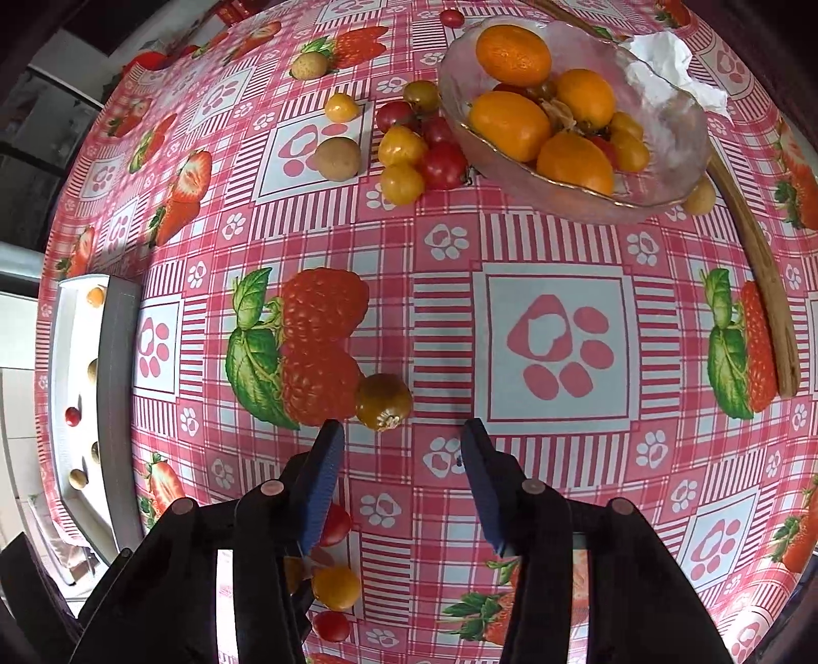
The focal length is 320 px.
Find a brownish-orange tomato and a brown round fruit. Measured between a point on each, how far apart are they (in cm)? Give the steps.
Brownish-orange tomato: pixel (384, 401), depth ≈ 11.6 cm
Brown round fruit: pixel (337, 158), depth ≈ 13.1 cm
Gap in the image plane ≈ 11.5 cm
Depth gap = 13.1 - 11.6 = 1.5 cm
Straight-line distance = sqrt(gap in the image plane^2 + depth gap^2) = sqrt(11.5^2 + 1.5^2) = 11.6 cm
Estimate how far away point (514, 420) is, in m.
0.123
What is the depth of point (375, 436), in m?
0.135
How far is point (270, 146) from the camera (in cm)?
16.6
